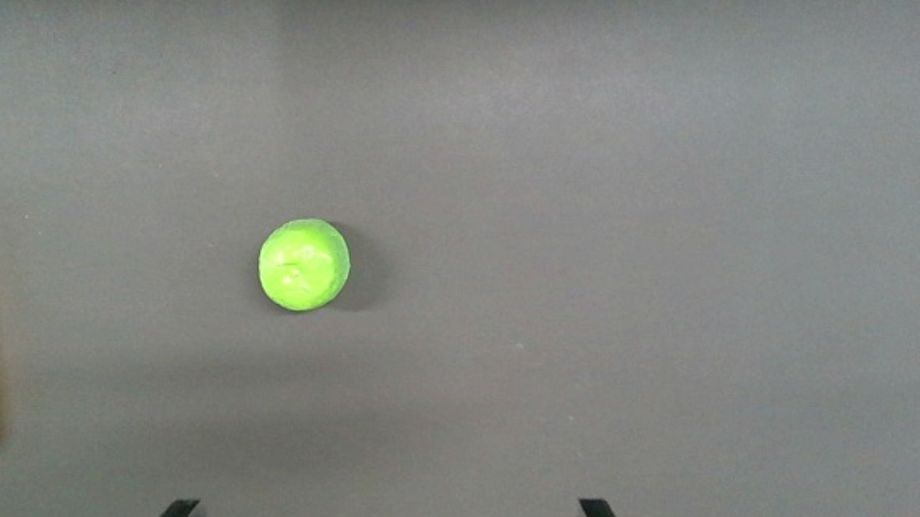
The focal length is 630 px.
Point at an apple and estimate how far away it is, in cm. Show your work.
Location: (304, 264)
Edges: (257, 264), (350, 264)
Span in pixels = 350 - 257 = 93 px
Real span ≈ 7.5 cm
Distance = focal length · real span / span in pixels = 630 · 7.5 / 93 = 50.8 cm
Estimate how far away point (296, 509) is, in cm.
60.1
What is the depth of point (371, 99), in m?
0.53
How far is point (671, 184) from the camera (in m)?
0.54
